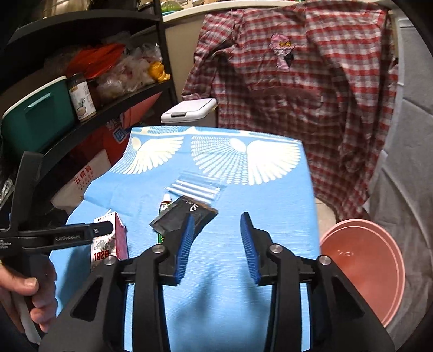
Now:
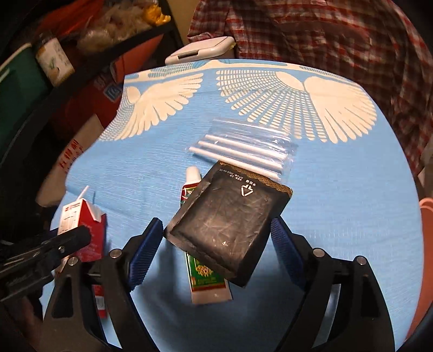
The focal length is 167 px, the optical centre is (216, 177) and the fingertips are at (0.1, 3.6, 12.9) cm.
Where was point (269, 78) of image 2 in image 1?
[224, 144]
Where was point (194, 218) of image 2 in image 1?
[167, 218]
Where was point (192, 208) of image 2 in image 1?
[165, 214]
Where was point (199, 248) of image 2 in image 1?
[165, 230]
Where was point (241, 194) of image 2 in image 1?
[189, 210]
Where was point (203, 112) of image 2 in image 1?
[179, 165]
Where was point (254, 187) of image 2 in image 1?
[197, 207]
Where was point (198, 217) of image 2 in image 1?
[167, 217]
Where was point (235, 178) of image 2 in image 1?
[188, 203]
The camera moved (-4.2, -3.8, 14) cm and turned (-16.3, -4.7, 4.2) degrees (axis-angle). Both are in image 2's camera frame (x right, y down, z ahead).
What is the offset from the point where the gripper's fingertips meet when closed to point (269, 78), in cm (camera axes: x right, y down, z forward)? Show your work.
Same point in image 1: (224, 144)
Lens distortion: too large to triangulate
Estimated depth ~ 21.7 cm
Right of the camera ~ 8.3 cm
Down from the camera ~ -15.4 cm
From the fingertips = (right, down, depth) - fingertips = (8.3, -15.4, 21.7) - (0.1, 3.6, 12.9) = (8.2, -19.0, 8.8) cm
If I closed now, would that point be between the fingertips? no
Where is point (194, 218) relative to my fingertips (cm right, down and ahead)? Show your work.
Same point in image 1: (167, 218)
Lens distortion: small
With the camera's turn undone = (167, 218) rotated by (16.3, 4.7, -4.2) degrees = (184, 172)
Shift in y = 172 - 218 = -46 px
Pixels from centre = 172 - 177 = -5 px
Depth = (focal length * move down - pixels from centre * move ahead) / shift = (167 * (-3.8) - (-5) * 14) / (-46) = (-634.6 - (-70)) / (-46) = -564.6 / (-46) = 12.3 cm
Right of the camera = (x - centre x) * depth / focal length = (194 - 216) * 12.3 / 167 = -1.6 cm
Down from the camera = (y - centre y) * depth / focal length = (218 - 177) * 12.3 / 167 = 3.0 cm
From the fingertips = (right, down, depth) - fingertips = (-1.6, 3.0, 12.3) - (0.1, 3.6, 12.9) = (-1.7, -0.6, -0.6) cm
If I closed now, would that point be between the fingertips? yes
